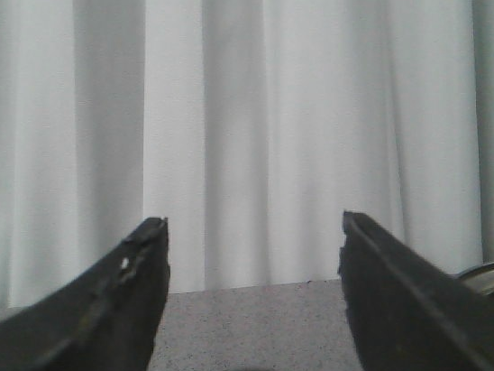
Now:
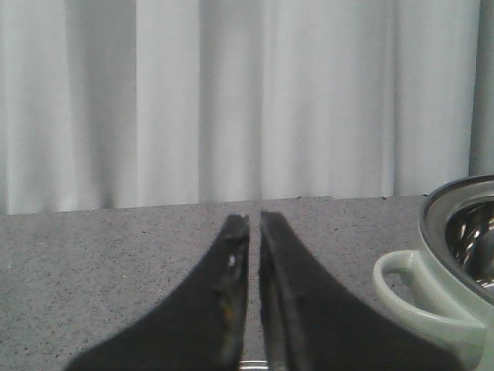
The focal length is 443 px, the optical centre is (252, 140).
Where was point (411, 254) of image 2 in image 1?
hidden
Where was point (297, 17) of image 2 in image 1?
[298, 101]
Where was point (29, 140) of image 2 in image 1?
[34, 230]
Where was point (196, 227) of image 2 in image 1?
[203, 318]
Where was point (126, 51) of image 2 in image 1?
[133, 139]
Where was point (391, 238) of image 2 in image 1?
hidden
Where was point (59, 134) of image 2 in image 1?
[65, 222]
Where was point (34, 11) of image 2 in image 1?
[46, 104]
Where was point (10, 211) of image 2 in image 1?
[11, 305]
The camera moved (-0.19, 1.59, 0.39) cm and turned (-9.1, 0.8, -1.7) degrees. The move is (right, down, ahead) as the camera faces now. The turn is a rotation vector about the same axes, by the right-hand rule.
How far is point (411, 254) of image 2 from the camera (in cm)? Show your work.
Match in image 1: hidden, so can't triangulate
Depth ≈ 28.5 cm
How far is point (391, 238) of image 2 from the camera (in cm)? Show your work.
Match in image 1: hidden, so can't triangulate
Depth ≈ 54.8 cm
